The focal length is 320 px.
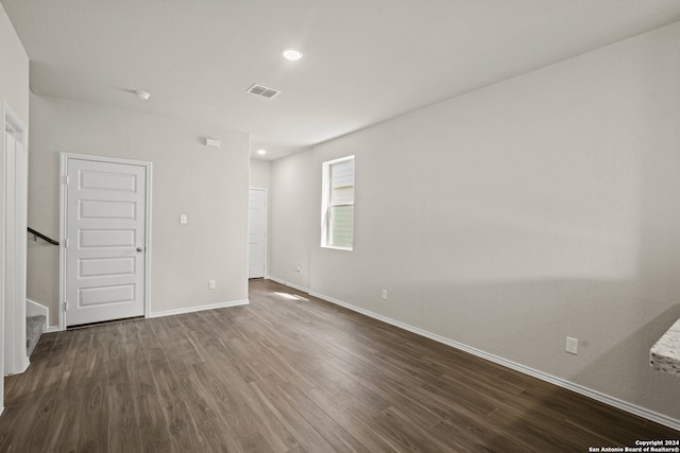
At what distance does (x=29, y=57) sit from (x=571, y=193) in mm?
4786

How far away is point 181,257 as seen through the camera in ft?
14.9

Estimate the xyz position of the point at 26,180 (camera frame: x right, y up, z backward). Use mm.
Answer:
(-2778, 404, -2822)

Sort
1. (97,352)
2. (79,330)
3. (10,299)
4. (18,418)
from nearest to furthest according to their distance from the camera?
(18,418) < (10,299) < (97,352) < (79,330)

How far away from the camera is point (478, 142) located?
328cm

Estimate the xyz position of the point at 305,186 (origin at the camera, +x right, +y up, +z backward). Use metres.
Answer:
(-0.67, 0.78, -6.19)

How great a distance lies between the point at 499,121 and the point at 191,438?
3.57m

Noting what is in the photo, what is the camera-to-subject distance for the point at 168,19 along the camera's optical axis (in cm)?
226

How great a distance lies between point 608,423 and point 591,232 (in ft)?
4.41

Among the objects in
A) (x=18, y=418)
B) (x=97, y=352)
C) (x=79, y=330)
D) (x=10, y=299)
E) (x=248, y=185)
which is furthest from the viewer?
(x=248, y=185)

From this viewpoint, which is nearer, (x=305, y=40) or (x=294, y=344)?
(x=305, y=40)

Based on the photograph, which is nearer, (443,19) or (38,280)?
(443,19)

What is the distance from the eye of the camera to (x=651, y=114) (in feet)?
7.43

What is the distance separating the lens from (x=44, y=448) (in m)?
1.82

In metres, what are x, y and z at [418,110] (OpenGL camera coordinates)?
(0.96, 1.42, -3.92)

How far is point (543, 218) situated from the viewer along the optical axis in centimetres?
279

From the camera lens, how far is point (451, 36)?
239 centimetres

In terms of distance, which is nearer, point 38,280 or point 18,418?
point 18,418

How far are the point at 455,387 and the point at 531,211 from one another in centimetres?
167

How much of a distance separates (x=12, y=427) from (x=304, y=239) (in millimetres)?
4509

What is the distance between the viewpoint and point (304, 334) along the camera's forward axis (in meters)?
3.74

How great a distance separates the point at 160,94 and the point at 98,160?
48.6 inches

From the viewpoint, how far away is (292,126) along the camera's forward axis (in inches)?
185
